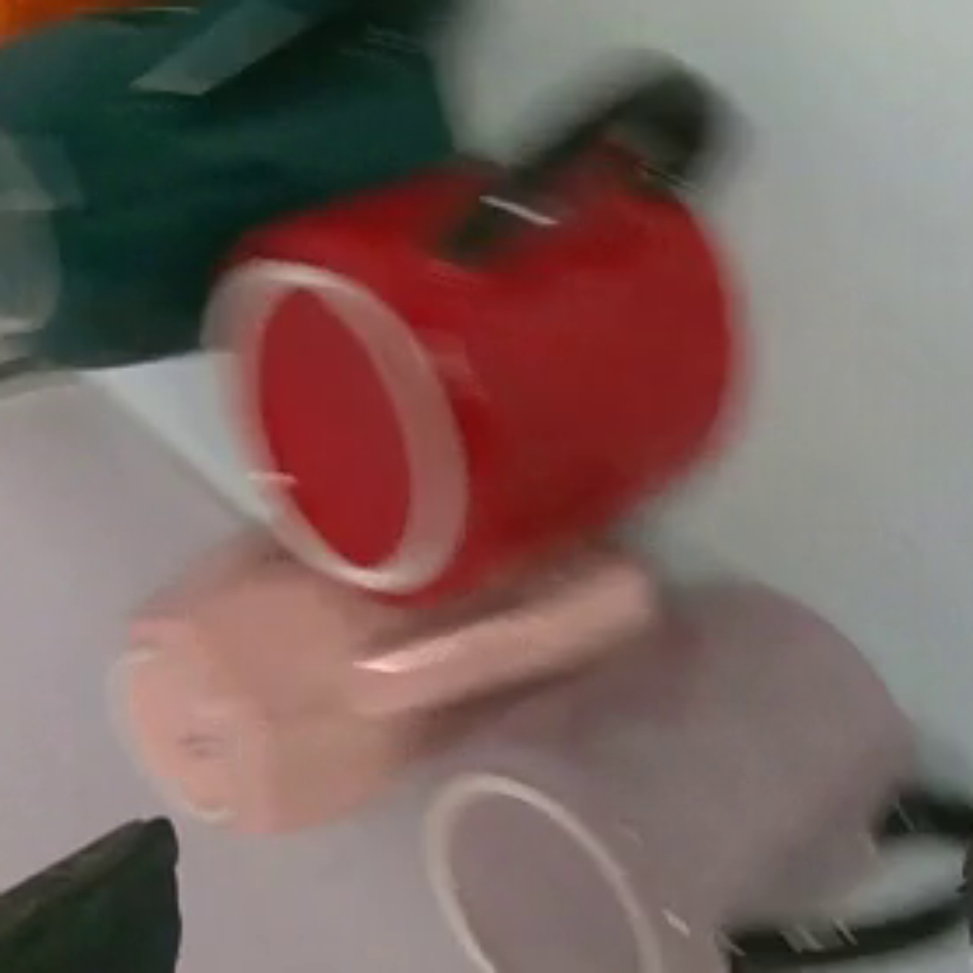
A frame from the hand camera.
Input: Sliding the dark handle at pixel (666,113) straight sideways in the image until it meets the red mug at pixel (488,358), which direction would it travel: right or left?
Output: left
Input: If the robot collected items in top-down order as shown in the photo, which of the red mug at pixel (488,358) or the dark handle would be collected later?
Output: the red mug
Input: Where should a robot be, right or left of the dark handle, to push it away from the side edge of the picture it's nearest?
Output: right
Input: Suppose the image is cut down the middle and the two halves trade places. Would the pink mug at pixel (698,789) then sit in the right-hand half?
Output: no
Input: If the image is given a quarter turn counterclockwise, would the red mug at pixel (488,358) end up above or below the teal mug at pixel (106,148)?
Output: above
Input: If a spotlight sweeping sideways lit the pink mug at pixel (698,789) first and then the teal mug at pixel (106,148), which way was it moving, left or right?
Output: left
